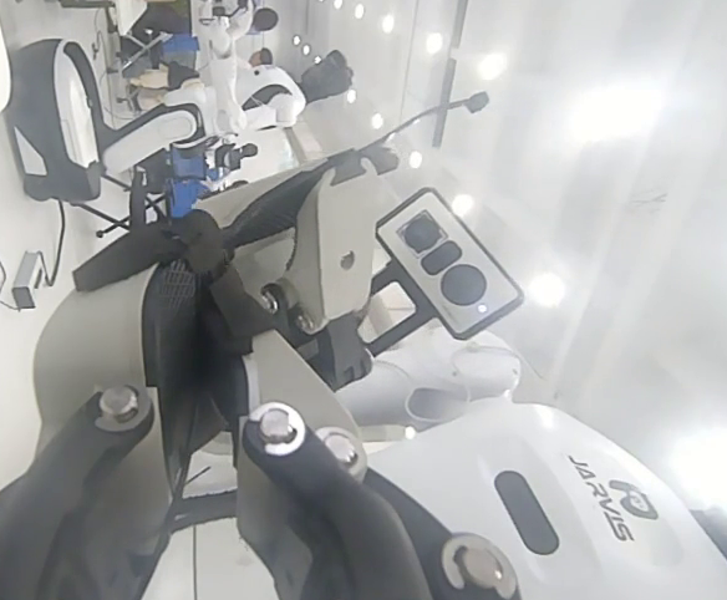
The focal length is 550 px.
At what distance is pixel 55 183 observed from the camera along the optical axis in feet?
7.416

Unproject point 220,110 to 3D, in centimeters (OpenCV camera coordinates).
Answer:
(-65.6, -86.1, 240.1)

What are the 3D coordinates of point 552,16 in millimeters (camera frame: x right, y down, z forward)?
(1495, -2453, 5350)

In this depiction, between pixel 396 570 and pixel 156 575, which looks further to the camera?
pixel 156 575

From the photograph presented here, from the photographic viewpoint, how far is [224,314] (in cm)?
12.5

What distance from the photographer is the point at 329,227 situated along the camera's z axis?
0.148 meters

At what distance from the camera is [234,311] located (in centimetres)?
12.6

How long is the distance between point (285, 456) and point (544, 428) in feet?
1.627

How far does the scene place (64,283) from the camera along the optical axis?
2.832m

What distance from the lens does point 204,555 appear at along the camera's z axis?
17.70 inches

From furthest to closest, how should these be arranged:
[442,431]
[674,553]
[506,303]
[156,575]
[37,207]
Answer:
[37,207], [442,431], [674,553], [156,575], [506,303]

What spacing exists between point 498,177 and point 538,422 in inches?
223.30

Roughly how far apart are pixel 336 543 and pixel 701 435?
5.473 m

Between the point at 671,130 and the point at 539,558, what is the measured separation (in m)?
4.976

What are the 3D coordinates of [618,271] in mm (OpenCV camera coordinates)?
(1914, -241, 5242)

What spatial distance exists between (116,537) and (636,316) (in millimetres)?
5511

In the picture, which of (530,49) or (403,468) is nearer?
(403,468)

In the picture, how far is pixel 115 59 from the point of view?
12.262 feet

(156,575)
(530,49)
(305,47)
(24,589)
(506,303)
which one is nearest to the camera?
(24,589)

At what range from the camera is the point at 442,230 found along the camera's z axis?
0.859 ft

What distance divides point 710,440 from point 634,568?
500.3cm

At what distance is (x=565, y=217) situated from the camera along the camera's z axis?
5503mm

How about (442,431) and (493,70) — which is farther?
(493,70)
